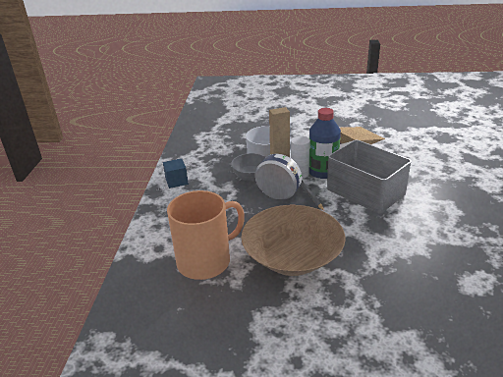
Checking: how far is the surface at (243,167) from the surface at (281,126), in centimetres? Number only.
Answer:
12.6
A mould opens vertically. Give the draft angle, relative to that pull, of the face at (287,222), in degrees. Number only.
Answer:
40
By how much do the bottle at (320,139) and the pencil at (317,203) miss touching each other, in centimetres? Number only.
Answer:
3.3
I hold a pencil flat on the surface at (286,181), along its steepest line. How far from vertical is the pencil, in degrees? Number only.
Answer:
0
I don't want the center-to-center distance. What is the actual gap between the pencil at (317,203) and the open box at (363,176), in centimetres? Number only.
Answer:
3.5
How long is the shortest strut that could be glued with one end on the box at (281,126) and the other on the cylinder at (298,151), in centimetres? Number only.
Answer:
1.3
